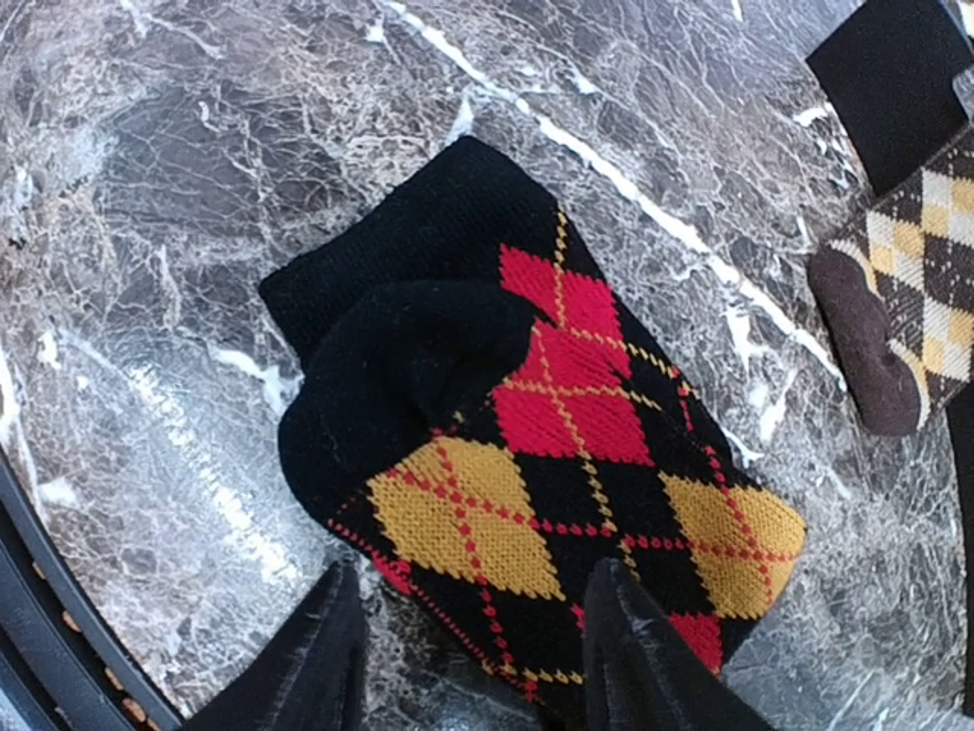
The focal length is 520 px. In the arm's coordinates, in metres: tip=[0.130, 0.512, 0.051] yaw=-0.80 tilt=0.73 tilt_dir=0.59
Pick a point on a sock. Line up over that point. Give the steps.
Sock: at (489, 427)
Where the gripper would land: (474, 627)
Error right in the image ≈ 0.004 m
Error up in the image ≈ 0.042 m
Image right, in the arm's axes = (cos(yaw), sin(yaw)) = (cos(-0.80), sin(-0.80)) = (0.697, -0.717)
Image up, in the arm's axes = (-sin(yaw), cos(yaw)) = (0.717, 0.697)
Move = error right · image right + error up · image up = 0.004 · (0.697, -0.717) + 0.042 · (0.717, 0.697) = (0.033, 0.026) m
New position = tip + move = (0.130, 0.512) + (0.033, 0.026) = (0.163, 0.538) m
Length of the move = √(0.033² + 0.026²) = 0.042 m
Already lined up (within 0.02 m)? 0.042 ≥ 0.02, so no
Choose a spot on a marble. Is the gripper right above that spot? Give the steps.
Marble: at (190, 143)
Where the gripper would land: (474, 627)
Error right in the image ≈ -0.084 m
Error up in the image ≈ 0.125 m
Image right, in the arm's axes = (cos(yaw), sin(yaw)) = (cos(-0.80), sin(-0.80)) = (0.697, -0.717)
Image up, in the arm's axes = (-sin(yaw), cos(yaw)) = (0.717, 0.697)
Move = error right · image right + error up · image up = -0.084 · (0.697, -0.717) + 0.125 · (0.717, 0.697) = (0.031, 0.147) m
New position = tip + move = (0.130, 0.512) + (0.031, 0.147) = (0.161, 0.659) m
Length of the move = √(0.031² + 0.147²) = 0.150 m
Lined up (within 0.02 m)? 0.150 ≥ 0.02, so no
